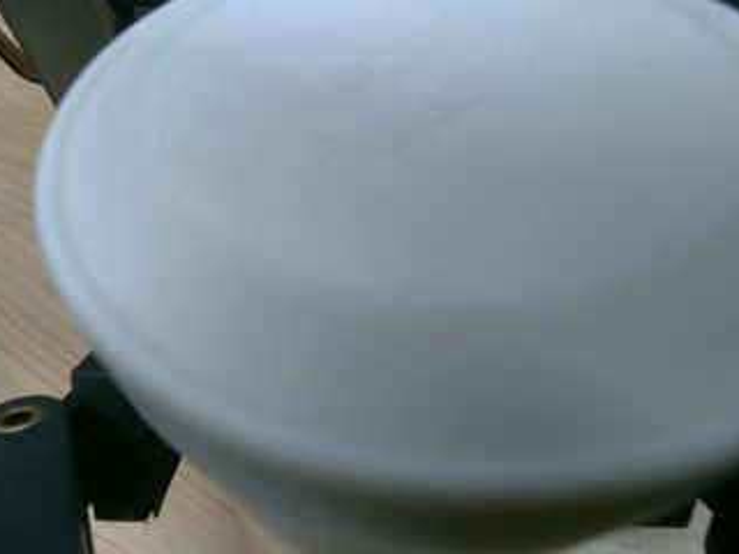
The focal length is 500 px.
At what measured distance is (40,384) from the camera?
0.505 feet

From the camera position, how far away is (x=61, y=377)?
155mm

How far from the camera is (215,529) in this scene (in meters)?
0.130

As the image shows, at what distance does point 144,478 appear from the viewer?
0.264 feet

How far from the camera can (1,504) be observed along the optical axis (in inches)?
2.29

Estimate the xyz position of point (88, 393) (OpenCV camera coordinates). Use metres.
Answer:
(-0.046, 0.019, 0.078)

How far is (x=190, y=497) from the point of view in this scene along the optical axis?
0.135 metres

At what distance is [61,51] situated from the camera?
14.2 cm

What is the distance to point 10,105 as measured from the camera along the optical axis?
0.252 metres

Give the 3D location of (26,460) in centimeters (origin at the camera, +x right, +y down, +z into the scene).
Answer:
(-4.7, 2.5, 6.5)

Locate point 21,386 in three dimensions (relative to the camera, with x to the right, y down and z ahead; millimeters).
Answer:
(-113, 36, 153)

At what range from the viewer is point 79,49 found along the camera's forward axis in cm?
13.7
